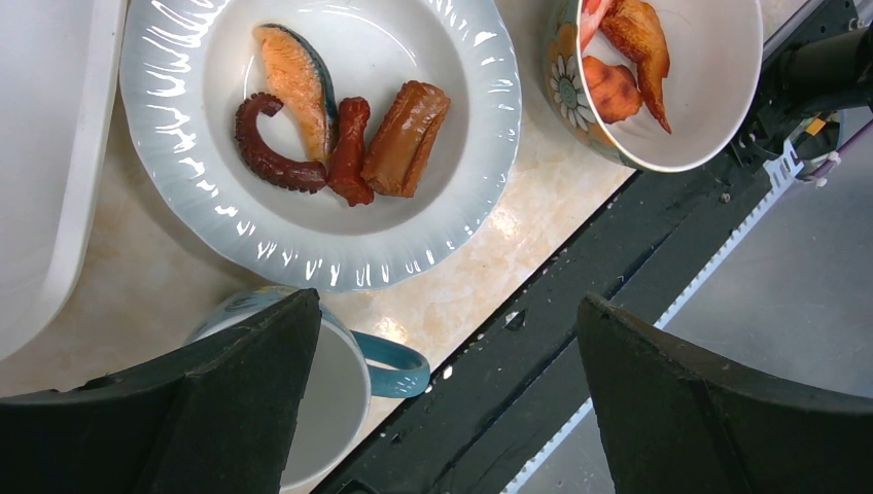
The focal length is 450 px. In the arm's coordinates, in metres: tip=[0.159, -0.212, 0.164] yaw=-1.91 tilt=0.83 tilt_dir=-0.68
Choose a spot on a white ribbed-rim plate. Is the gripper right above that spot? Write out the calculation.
White ribbed-rim plate: at (313, 242)
Going straight down, the gripper lands at: (373, 261)
Offset right in the image: about -0.033 m
Offset up in the image: about 0.012 m
Image right, in the arm's axes = (cos(yaw), sin(yaw)) = (cos(-1.91), sin(-1.91)) = (-0.333, -0.943)
Image up, in the arm's axes = (-sin(yaw), cos(yaw)) = (0.943, -0.333)
Move = offset right * image right + offset up * image up = -0.033 * (-0.333, -0.943) + 0.012 * (0.943, -0.333) = (0.022, 0.027) m
Target = tip + move = (0.159, -0.212) + (0.022, 0.027) = (0.181, -0.185) m
Distance to move = sqrt(0.022^2 + 0.027^2) = 0.035 m
Lined up (within 0.02 m)? 0.035 >= 0.02, so no
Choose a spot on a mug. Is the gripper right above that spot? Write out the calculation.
Mug: at (347, 380)
Going straight down, the gripper lands at: (373, 261)
Offset right in the image: about -0.024 m
Offset up in the image: about -0.046 m
Image right, in the arm's axes = (cos(yaw), sin(yaw)) = (cos(-1.91), sin(-1.91)) = (-0.333, -0.943)
Image up, in the arm's axes = (-sin(yaw), cos(yaw)) = (0.943, -0.333)
Move = offset right * image right + offset up * image up = -0.024 * (-0.333, -0.943) + (-0.046) * (0.943, -0.333) = (-0.035, 0.038) m
Target = tip + move = (0.159, -0.212) + (-0.035, 0.038) = (0.124, -0.174) m
Distance to move = sqrt((-0.035)^2 + 0.038^2) = 0.052 m
Lined up (within 0.02 m)? 0.052 >= 0.02, so no
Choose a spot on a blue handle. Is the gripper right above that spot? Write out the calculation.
Blue handle: at (402, 383)
Going straight down, the gripper lands at: (373, 261)
Offset right in the image: about 0.003 m
Offset up in the image: about -0.055 m
Image right, in the arm's axes = (cos(yaw), sin(yaw)) = (cos(-1.91), sin(-1.91)) = (-0.333, -0.943)
Image up, in the arm's axes = (-sin(yaw), cos(yaw)) = (0.943, -0.333)
Move = offset right * image right + offset up * image up = 0.003 * (-0.333, -0.943) + (-0.055) * (0.943, -0.333) = (-0.053, 0.015) m
Target = tip + move = (0.159, -0.212) + (-0.053, 0.015) = (0.106, -0.197) m
Distance to move = sqrt((-0.053)^2 + 0.015^2) = 0.055 m
Lined up (within 0.02 m)? 0.055 >= 0.02, so no
